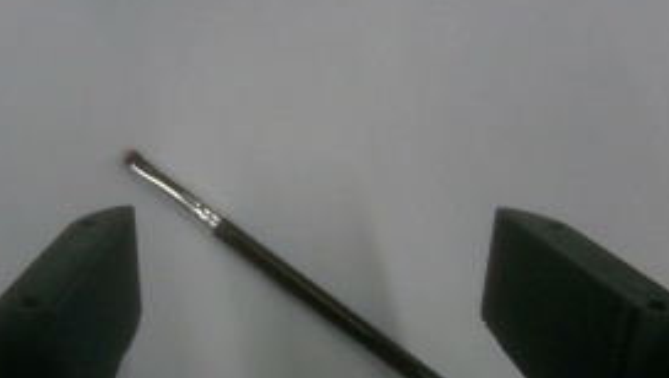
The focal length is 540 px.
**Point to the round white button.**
No round white button visible

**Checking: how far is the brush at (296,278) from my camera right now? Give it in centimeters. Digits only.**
14.2

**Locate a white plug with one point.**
White plug not found

